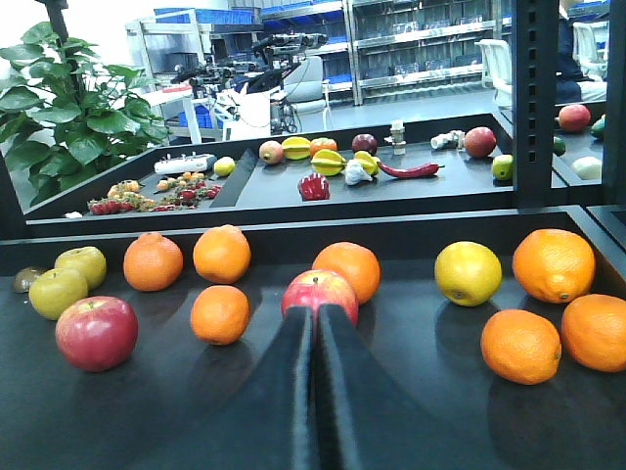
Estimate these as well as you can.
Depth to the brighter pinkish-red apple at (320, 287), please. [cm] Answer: Approximately 59.3 cm.
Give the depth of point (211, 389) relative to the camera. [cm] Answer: Approximately 57.3 cm.
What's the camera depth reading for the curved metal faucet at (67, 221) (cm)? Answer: I can't see the curved metal faucet here.
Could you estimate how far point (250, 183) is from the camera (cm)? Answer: Its depth is about 139.1 cm.
